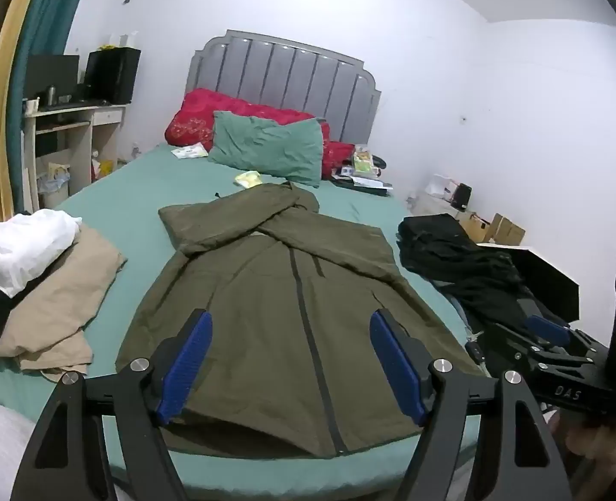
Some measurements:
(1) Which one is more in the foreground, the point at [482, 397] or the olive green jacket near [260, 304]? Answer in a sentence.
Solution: Of the point at [482, 397] and the olive green jacket near [260, 304], the camera is closer to the point at [482, 397].
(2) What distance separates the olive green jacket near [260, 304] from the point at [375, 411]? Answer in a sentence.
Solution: The point at [375, 411] lies at a distance from the olive green jacket near [260, 304] of about 26.0cm.
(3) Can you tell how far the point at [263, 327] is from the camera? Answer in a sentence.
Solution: The distance between the lens and the point at [263, 327] is 40.4cm.
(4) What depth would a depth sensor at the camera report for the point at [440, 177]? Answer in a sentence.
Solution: The distance between the camera and the point at [440, 177] comes out to 219.1cm.
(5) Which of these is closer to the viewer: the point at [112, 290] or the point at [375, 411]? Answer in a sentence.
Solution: Of the point at [112, 290] and the point at [375, 411], the shallower in depth is the point at [375, 411].
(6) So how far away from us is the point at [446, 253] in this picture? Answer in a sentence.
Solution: The point at [446, 253] sits 72.6cm from the camera.
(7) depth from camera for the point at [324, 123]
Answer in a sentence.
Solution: The point at [324, 123] lies at roughly 154.7cm from the camera.
